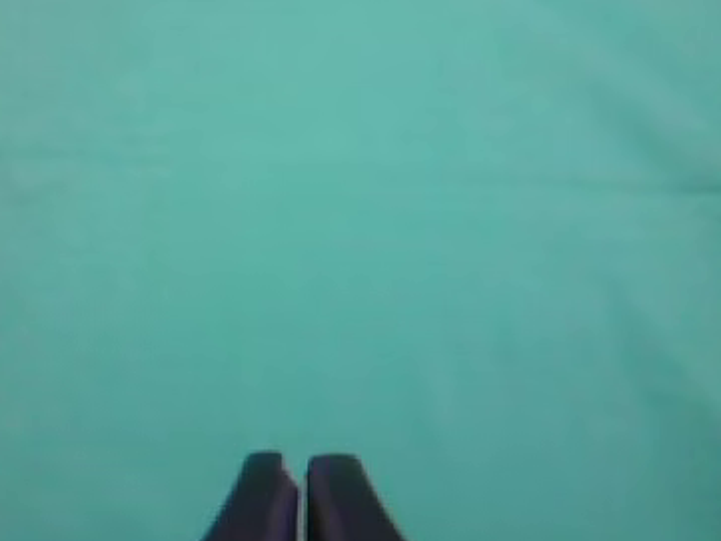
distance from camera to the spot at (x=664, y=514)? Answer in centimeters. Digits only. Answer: 32.2
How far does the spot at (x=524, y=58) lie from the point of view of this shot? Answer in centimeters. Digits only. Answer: 39.6
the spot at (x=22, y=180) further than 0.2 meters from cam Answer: yes
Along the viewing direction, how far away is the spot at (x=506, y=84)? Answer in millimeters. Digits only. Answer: 392
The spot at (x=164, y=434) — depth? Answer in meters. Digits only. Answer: 0.351
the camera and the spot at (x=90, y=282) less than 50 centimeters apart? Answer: yes
